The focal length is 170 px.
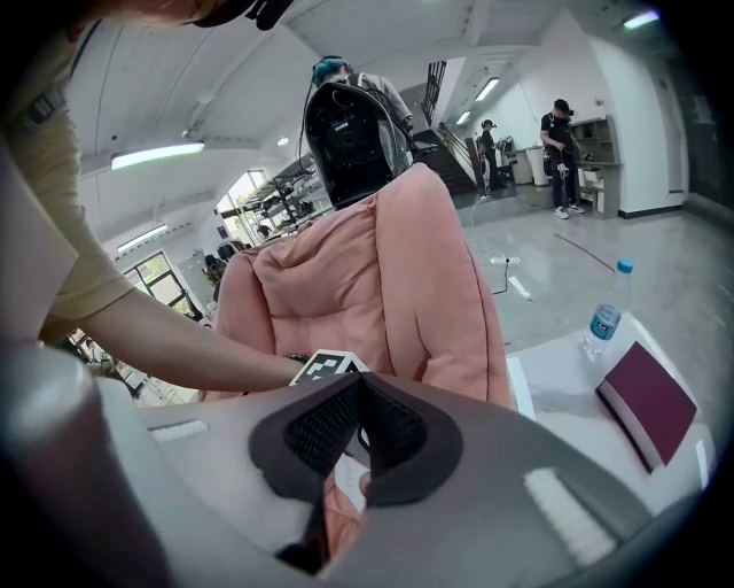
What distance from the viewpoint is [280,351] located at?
1.397 feet

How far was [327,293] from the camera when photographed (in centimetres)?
37.8

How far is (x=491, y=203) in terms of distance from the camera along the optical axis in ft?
6.656

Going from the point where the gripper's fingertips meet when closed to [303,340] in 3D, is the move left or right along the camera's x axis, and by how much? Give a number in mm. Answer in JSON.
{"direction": "left", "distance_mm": 143}

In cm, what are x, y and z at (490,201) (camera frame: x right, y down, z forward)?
(183.8, -126.7, 204.0)

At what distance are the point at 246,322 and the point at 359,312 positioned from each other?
324mm

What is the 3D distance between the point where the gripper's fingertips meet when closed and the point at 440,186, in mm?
271

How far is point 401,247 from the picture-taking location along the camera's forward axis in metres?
0.257

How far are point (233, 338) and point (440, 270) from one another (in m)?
0.517

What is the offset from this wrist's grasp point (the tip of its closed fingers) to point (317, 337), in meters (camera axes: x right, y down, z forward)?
(-0.105, 0.062, 0.290)

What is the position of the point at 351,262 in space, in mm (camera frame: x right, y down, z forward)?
(-26, -53, 350)

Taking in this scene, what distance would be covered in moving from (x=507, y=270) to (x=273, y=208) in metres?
3.136

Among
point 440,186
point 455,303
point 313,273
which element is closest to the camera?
point 455,303

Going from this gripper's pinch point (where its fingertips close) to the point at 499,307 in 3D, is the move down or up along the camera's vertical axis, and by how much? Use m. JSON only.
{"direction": "down", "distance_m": 0.066}

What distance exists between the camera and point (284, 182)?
2491 millimetres

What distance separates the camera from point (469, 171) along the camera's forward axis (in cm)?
335.1

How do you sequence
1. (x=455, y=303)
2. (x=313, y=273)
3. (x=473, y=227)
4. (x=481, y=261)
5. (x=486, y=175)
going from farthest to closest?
1. (x=486, y=175)
2. (x=473, y=227)
3. (x=481, y=261)
4. (x=313, y=273)
5. (x=455, y=303)

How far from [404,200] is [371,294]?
0.618ft

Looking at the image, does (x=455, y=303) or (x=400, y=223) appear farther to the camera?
(x=400, y=223)

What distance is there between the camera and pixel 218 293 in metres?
1.883

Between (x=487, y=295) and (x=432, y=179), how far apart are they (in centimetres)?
19.2

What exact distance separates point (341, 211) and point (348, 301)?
0.194 metres

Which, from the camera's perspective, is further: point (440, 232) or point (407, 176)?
point (407, 176)

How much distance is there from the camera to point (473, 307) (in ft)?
0.559

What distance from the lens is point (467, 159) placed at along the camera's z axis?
3.252 m

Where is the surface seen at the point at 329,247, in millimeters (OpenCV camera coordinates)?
(-72, -86, 353)

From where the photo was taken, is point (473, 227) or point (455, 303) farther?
point (473, 227)
